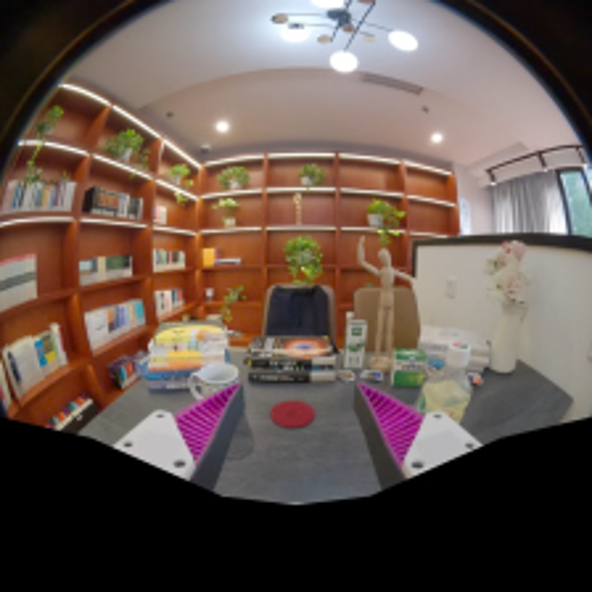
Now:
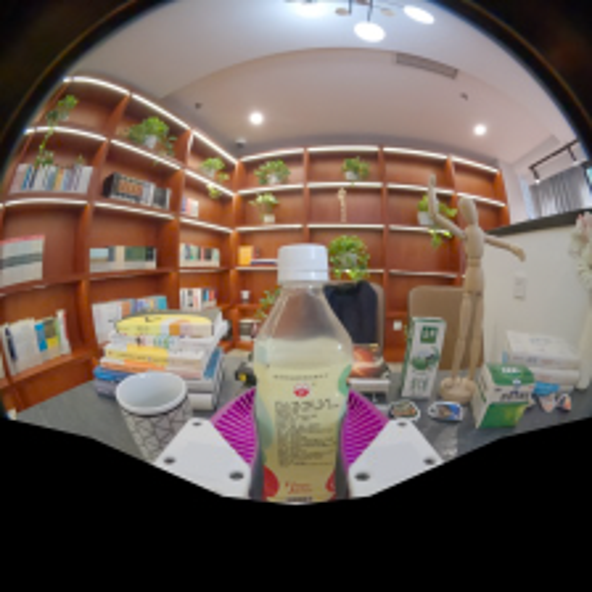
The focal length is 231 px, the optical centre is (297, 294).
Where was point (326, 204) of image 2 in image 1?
[283, 207]
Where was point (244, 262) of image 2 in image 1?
[208, 263]
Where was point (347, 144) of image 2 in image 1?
[305, 150]
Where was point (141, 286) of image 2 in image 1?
[120, 293]
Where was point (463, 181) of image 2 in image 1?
[415, 183]
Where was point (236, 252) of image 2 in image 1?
[200, 253]
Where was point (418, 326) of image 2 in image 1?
[349, 326]
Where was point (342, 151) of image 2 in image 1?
[300, 158]
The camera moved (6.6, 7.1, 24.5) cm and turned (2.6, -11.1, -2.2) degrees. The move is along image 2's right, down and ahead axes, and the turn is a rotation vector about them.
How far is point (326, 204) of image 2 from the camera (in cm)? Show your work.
Match in image 1: (283, 207)
Lens distortion: small
Corrected for the turn = (283, 207) rotated by (-2.6, 11.1, 2.2) degrees = (331, 219)
Shift in y = 219 - 204 = 15 px
Pixels from centre = 219 - 294 = -75 px
Depth = (focal length * move down - pixels from centre * move ahead) / shift = (231 * 7.1 - (-75) * 24.5) / 15 = (1640.1 - (-1837.5)) / 15 = 3477.6 / 15 = 231.8 cm
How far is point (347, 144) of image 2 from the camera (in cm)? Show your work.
Match in image 1: (305, 150)
Lens distortion: too large to triangulate
Estimated depth ~ 202.2 cm
